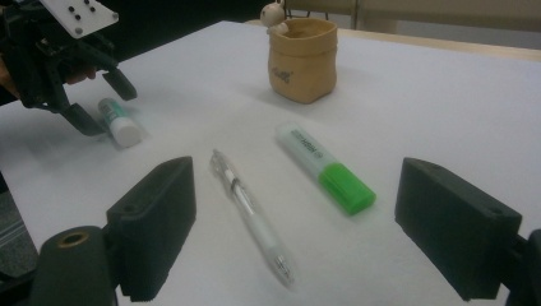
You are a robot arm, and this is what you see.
How much jaw opening does the green highlighter near column 352, row 194 require? A rough figure will do.
approximately 22 millimeters
Tell me the distance from the viewpoint to the green highlighter near column 352, row 194. A rough figure will do.
approximately 197 millimeters
Distance of the frosted pen near column 266, row 237 from the lens? A rough figure will do.
approximately 188 millimeters
